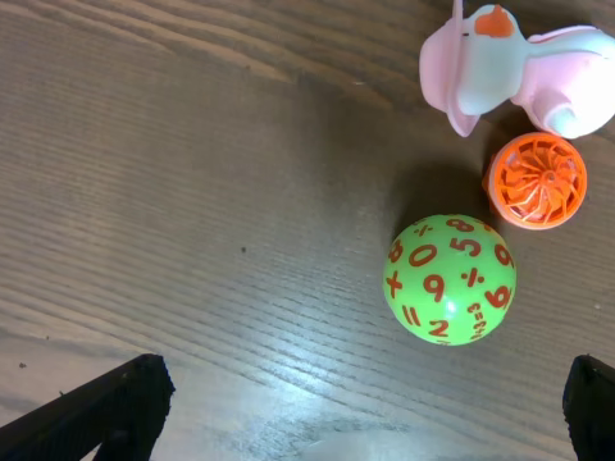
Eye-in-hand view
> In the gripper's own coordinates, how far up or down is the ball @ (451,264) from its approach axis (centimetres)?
down 2.1
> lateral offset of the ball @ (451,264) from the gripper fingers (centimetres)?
right 4.1
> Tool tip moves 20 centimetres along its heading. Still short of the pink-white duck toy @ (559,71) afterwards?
no
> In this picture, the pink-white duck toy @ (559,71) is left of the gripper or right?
right
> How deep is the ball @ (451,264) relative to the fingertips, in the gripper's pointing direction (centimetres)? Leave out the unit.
8.7
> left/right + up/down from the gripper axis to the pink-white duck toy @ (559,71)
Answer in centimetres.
right 9.5 and up 5.4
